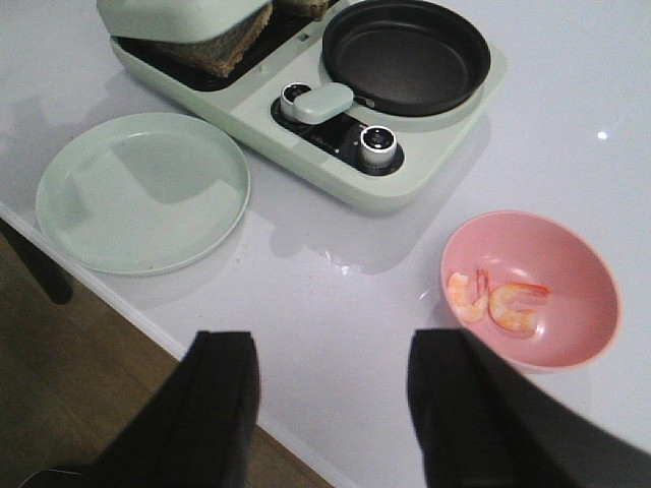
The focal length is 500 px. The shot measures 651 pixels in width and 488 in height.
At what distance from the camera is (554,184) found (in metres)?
0.507

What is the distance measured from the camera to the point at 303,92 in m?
0.442

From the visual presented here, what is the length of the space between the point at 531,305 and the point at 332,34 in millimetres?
317

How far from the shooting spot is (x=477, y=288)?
0.424 metres

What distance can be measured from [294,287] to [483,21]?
450 mm

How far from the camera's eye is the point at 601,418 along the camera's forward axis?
15.05 inches

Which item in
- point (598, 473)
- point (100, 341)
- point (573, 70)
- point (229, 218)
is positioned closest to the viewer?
point (598, 473)

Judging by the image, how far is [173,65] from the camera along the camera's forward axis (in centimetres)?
48.6

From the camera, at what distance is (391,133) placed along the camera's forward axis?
423 millimetres

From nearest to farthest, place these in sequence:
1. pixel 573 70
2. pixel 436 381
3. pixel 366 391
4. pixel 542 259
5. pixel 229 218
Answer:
pixel 436 381 < pixel 366 391 < pixel 542 259 < pixel 229 218 < pixel 573 70

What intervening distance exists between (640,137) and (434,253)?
11.39 inches

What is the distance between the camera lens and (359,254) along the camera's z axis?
1.478ft

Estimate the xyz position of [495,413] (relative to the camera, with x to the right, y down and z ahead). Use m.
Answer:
(0.029, 0.031, 0.086)

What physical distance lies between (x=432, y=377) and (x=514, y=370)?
0.048 ft

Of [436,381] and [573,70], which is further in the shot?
[573,70]

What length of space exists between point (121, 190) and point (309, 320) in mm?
215

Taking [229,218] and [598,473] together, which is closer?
[598,473]

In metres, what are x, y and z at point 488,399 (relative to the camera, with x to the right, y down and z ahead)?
(0.029, 0.029, 0.089)

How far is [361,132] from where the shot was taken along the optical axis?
421 millimetres

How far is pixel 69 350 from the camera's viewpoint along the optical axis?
1169mm

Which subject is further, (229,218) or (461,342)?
(229,218)

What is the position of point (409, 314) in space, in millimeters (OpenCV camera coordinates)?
(73, 70, 423)

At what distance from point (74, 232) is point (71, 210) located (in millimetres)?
24
